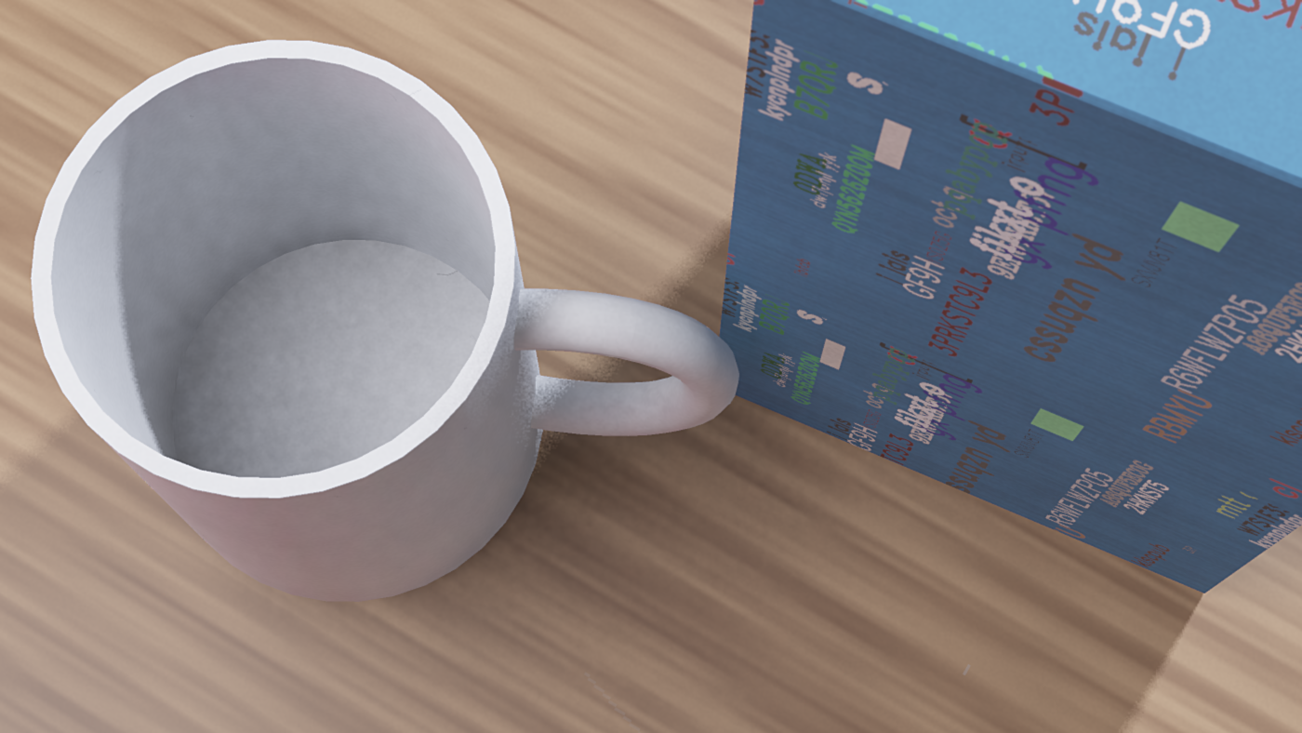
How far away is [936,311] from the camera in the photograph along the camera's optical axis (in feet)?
1.079

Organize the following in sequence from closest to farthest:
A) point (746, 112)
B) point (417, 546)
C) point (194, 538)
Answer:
point (746, 112) < point (417, 546) < point (194, 538)

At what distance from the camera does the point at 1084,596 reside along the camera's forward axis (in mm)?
411

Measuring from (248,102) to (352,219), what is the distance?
0.060 meters

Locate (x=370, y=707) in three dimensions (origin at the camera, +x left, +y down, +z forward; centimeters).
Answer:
(5.3, 6.4, 40.5)

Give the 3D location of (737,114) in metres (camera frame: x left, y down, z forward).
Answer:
(-0.018, -0.051, 0.439)

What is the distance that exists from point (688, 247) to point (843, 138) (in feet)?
0.488

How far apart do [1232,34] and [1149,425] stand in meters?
0.102

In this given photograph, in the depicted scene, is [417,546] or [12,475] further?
[12,475]

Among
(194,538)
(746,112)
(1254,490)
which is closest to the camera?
(746,112)

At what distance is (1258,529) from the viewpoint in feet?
1.184

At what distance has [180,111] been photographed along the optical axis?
35.1 cm

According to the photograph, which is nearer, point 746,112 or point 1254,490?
point 746,112

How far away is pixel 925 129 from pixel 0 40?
0.245 m

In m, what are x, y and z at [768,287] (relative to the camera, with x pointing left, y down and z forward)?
(-0.019, -0.013, 0.353)

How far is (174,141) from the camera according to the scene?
1.176 feet

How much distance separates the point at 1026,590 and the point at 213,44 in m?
0.198

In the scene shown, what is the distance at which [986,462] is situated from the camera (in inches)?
15.42

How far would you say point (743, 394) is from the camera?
0.419 metres

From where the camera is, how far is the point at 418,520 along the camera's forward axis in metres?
0.365

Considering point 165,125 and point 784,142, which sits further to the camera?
point 165,125

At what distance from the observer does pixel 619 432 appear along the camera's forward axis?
0.395m
